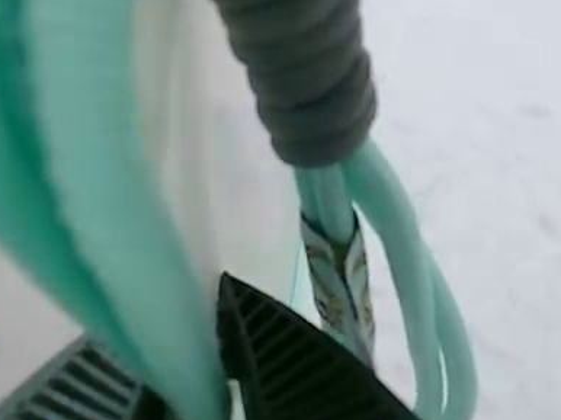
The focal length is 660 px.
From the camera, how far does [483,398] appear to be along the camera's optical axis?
0.22 metres

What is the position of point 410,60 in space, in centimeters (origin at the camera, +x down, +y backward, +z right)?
(-6.1, -26.9, 5.2)

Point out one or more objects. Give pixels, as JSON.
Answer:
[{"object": "grey sleeve", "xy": [295, 29]}]

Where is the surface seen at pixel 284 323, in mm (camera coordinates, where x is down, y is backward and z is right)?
(19, -114, 0)

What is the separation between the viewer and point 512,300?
22.9cm

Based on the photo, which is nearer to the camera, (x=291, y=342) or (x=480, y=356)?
(x=291, y=342)

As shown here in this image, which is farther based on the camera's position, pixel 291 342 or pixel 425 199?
pixel 425 199

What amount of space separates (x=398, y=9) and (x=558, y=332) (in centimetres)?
14.0

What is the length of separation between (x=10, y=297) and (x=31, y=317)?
1.1cm

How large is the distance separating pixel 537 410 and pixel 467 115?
0.11 meters

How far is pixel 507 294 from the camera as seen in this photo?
230mm

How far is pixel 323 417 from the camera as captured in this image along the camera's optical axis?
9.2 centimetres

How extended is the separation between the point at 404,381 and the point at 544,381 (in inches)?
1.68

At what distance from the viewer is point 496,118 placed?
25.9cm

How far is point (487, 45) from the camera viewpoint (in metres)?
0.27

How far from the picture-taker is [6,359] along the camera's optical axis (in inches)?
8.63

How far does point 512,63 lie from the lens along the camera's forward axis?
0.27m
